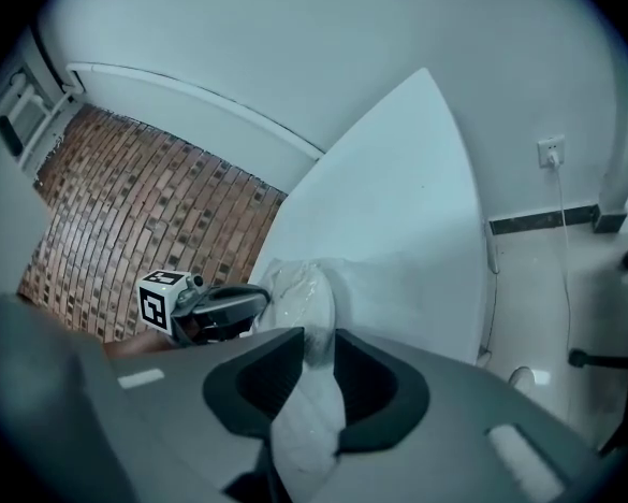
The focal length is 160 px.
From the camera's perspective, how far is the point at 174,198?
2.145ft

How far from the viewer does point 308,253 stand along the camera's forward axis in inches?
9.17

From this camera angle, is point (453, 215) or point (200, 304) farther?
point (200, 304)

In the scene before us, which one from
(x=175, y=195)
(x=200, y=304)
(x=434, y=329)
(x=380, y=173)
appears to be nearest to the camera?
(x=434, y=329)

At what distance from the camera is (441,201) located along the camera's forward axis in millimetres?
84

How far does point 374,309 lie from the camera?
0.10m

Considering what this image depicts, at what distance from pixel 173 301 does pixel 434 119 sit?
37.2 cm

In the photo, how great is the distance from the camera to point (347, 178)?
231mm

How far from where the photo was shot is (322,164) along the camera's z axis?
0.43 metres

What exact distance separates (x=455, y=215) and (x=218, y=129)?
2.811 ft

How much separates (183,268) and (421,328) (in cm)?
91.2

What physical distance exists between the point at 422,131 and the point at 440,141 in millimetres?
36

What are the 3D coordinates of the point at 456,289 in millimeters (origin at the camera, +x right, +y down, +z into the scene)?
(68, 18, 61)

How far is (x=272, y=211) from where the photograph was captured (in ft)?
2.91

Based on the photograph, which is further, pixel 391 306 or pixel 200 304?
pixel 200 304

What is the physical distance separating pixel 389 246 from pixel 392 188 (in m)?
0.06

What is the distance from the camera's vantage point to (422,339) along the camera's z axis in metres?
0.07

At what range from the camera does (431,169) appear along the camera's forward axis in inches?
3.88

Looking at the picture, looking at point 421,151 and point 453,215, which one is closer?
point 453,215

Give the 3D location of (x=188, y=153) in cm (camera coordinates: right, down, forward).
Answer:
(-68.9, -53.1, 67.9)

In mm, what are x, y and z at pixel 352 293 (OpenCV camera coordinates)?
(32, 36, 132)

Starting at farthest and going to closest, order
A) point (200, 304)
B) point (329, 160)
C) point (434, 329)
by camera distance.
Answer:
point (329, 160) > point (200, 304) > point (434, 329)

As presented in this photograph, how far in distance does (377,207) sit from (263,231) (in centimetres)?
79.7
